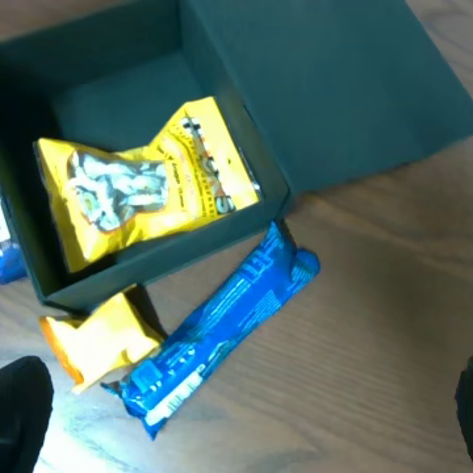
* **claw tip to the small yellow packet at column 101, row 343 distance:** 24 cm
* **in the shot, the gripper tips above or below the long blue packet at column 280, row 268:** below
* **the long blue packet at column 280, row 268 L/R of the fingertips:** right
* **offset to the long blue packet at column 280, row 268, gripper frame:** 2 cm to the right, 8 cm down and 21 cm forward
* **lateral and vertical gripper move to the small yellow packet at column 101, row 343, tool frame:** 11 cm to the left and 13 cm down
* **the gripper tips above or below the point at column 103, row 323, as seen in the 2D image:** below
